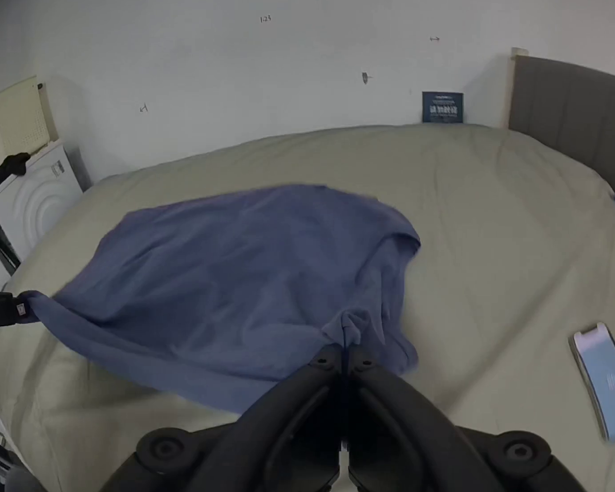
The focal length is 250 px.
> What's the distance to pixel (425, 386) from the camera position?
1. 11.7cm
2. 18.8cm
2
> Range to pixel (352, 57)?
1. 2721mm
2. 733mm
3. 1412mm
2
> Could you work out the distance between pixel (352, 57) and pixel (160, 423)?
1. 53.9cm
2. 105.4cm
2
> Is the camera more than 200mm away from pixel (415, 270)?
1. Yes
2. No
1
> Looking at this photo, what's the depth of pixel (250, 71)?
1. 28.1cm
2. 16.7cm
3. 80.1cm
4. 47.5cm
3
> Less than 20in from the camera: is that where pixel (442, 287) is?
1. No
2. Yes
2
